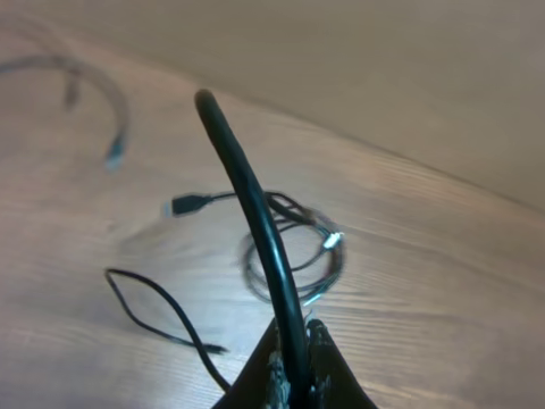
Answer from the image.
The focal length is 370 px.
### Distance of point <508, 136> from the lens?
The depth of point <508, 136> is 54.8 cm.

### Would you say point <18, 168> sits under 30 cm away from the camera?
no

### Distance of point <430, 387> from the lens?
Looking through the camera, point <430, 387> is about 52.6 cm away.

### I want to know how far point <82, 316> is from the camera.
From the viewpoint of this photo, point <82, 316> is 44.3 cm away.

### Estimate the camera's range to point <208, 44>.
From the viewpoint of this photo, point <208, 44> is 52.1 cm away.

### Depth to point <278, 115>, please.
Point <278, 115> is at a depth of 61.2 cm.

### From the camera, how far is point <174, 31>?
From the viewpoint of this photo, point <174, 31> is 51.2 cm away.

